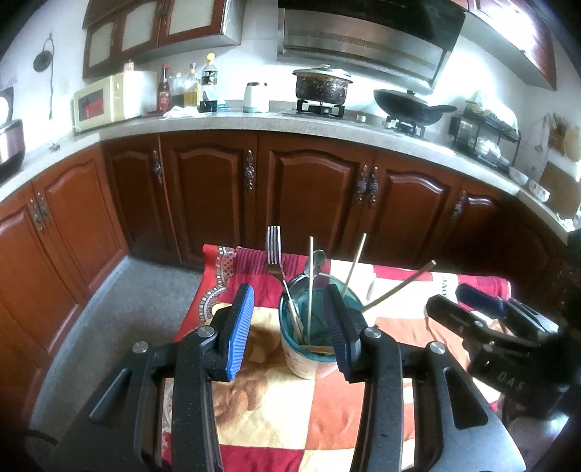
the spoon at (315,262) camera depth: 11.2 in
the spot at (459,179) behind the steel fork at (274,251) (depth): 15.9 in
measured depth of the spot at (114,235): 37.4 in
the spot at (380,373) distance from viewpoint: 2.4 in
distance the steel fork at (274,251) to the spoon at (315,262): 2.5 in
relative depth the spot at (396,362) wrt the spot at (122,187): -30.7 in
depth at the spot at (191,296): 39.4 in
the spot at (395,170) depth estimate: 27.2 in
